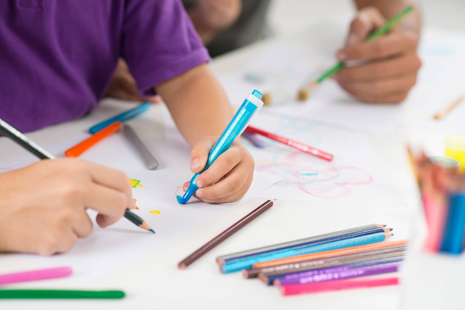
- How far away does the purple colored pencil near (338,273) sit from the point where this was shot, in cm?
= 53.0
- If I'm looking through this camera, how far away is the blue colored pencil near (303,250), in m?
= 0.557
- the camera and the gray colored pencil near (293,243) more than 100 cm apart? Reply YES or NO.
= NO
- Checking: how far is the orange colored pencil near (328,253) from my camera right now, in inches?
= 21.8
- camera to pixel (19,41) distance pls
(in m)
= 0.751
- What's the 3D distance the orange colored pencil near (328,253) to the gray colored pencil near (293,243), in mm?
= 32
